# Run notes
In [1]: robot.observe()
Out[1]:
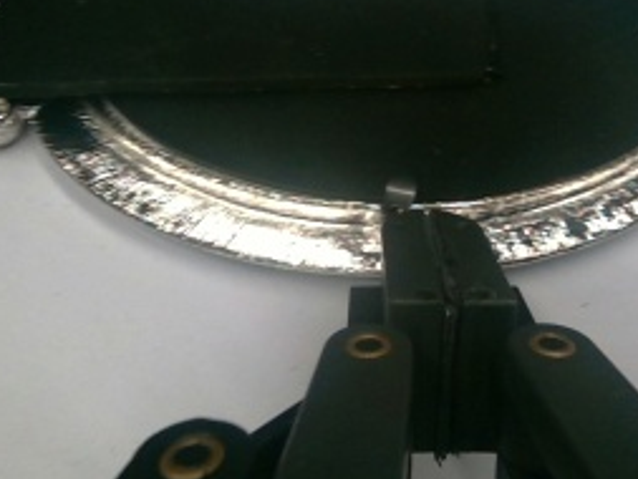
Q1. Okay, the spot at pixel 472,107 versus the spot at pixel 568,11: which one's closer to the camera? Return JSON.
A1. {"value": "spot at pixel 472,107"}

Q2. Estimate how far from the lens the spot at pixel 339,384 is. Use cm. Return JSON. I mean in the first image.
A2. {"value_cm": 6.2}

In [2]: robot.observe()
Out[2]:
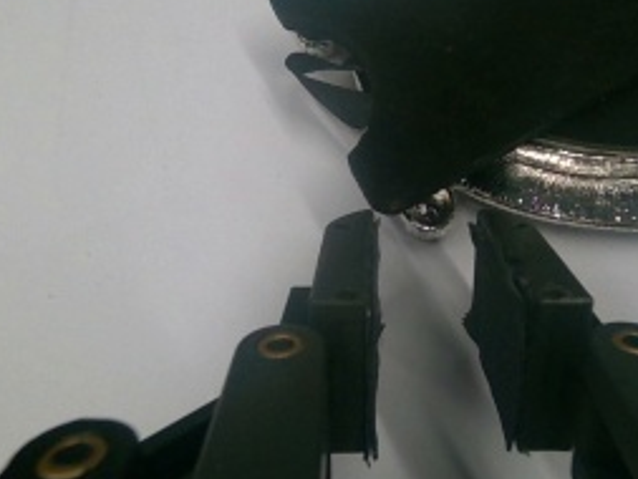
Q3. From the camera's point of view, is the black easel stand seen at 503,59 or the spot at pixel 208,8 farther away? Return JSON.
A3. {"value": "spot at pixel 208,8"}

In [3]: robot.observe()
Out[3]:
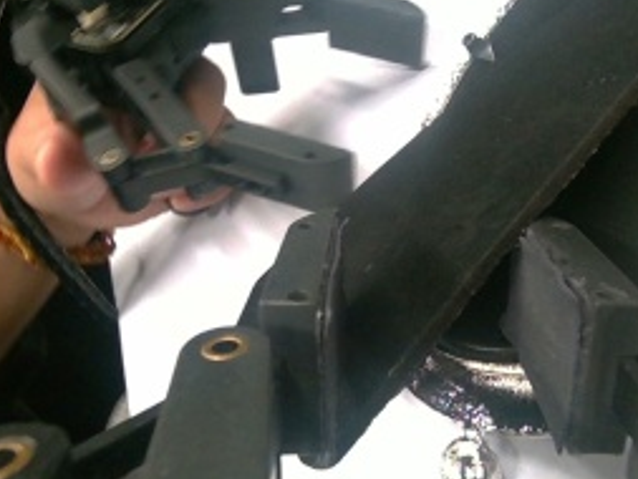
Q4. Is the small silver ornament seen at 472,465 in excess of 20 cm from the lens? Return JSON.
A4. {"value": false}

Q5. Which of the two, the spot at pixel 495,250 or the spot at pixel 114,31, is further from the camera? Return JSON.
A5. {"value": "spot at pixel 114,31"}

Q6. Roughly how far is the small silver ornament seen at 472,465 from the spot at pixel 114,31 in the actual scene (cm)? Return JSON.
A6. {"value_cm": 17.0}

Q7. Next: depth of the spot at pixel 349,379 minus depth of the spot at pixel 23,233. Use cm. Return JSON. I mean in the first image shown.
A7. {"value_cm": -6.2}

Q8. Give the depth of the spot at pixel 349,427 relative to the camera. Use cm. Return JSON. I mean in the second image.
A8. {"value_cm": 7.0}

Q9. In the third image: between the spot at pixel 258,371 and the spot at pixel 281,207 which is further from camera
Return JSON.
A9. {"value": "spot at pixel 281,207"}

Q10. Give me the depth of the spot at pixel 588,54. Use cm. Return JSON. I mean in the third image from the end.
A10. {"value_cm": 13.2}

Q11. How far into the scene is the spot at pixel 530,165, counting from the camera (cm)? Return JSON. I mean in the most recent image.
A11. {"value_cm": 8.8}

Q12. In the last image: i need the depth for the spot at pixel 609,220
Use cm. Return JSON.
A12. {"value_cm": 9.3}

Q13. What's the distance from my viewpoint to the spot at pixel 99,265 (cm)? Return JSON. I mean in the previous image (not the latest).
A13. {"value_cm": 12.4}

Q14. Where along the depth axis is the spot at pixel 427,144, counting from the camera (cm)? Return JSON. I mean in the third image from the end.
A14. {"value_cm": 11.1}

